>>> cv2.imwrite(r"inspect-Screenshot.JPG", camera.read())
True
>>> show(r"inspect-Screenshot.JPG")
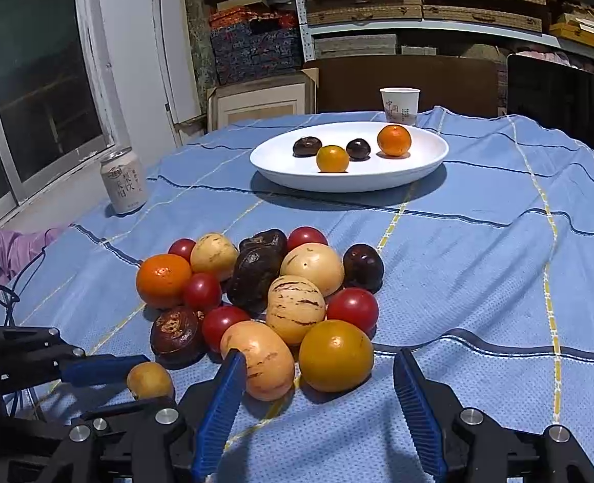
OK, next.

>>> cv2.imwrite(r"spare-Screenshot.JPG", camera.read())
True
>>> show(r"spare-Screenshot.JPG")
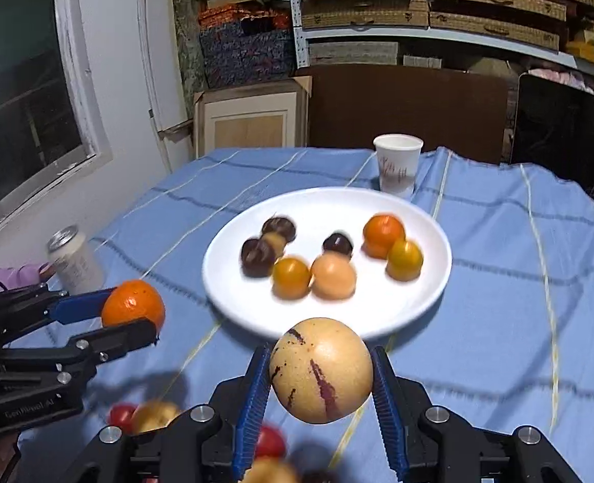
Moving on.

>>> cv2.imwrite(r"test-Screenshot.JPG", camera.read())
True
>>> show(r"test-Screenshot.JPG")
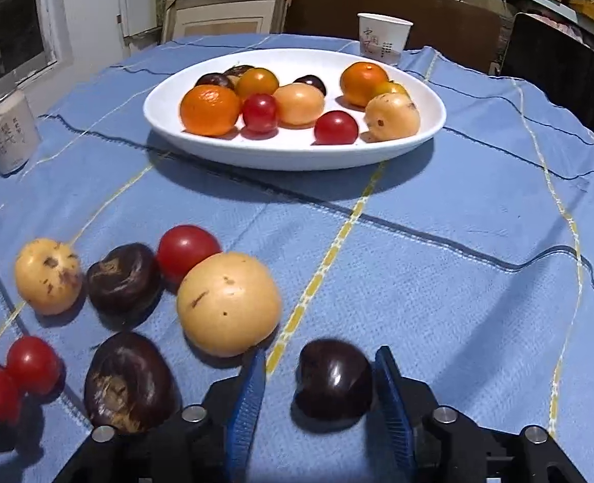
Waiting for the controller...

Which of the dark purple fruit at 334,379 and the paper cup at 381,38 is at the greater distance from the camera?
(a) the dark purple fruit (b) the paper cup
b
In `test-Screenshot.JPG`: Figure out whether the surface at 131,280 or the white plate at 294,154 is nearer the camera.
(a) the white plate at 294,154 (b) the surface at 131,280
b
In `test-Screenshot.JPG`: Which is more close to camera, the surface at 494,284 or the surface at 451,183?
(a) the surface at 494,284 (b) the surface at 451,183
a
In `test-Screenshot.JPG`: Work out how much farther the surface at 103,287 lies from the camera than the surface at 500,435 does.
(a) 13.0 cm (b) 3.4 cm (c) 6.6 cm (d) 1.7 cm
c
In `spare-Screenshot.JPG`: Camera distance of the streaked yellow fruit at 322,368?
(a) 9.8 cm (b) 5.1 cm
a
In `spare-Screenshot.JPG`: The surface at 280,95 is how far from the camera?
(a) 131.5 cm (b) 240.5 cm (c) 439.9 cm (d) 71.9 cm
a
